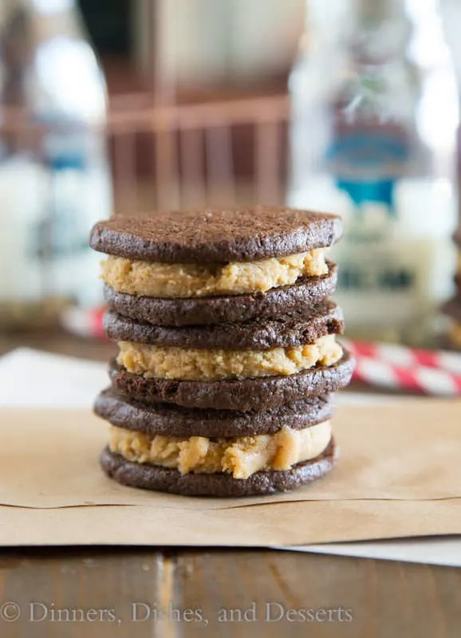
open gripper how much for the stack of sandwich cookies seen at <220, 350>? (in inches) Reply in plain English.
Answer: Maybe 2.3 inches.
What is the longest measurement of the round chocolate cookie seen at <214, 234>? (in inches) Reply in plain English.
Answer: close to 2.5 inches
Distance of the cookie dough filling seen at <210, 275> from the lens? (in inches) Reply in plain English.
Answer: It's 15.0 inches away.
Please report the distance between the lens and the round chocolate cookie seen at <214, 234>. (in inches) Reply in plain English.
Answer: About 15.0 inches from the camera.
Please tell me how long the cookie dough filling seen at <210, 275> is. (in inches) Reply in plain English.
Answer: Estimated 2.2 inches.
